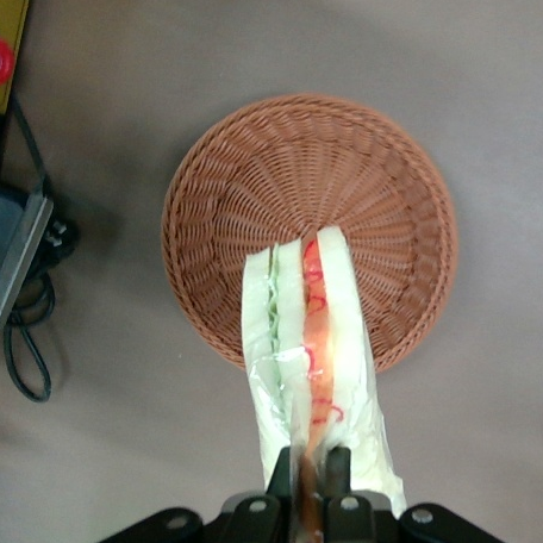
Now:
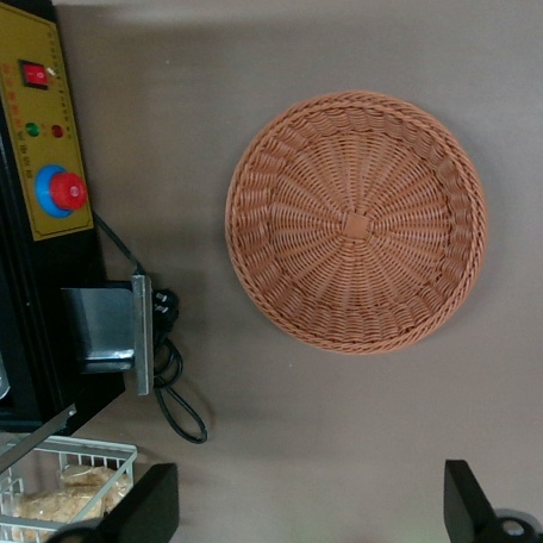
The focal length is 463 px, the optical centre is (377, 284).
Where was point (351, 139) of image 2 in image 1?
[345, 155]
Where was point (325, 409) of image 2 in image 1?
[199, 414]
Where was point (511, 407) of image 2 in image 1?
hidden
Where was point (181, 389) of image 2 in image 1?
[39, 336]
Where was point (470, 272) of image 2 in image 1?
[410, 340]
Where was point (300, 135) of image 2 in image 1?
[295, 126]
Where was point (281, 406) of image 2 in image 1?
[151, 394]
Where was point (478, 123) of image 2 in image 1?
[475, 196]
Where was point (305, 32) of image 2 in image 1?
[345, 23]
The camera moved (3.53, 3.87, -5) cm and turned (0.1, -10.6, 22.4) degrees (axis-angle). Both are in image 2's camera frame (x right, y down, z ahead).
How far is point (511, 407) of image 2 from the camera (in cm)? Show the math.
In image 1: hidden, so can't triangulate
Estimated depth ≈ 61.9 cm
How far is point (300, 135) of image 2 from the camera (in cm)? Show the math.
In image 1: (295, 126)
Lens distortion: small
Without the rotation = (295, 126) rotated by (-0.1, 10.6, -22.4) degrees = (327, 157)
Parallax in x = 327 − 300 = 27 px
Pixels from centre = 327 − 377 = -50 px
Depth = (focal length × move right − pixels from centre × move ahead) ÷ parallax = (463 × 3.53 − (-50) × (-5)) ÷ 27 = (1634.39 − 250) ÷ 27 = 1384.39 ÷ 27 = 51.3 cm
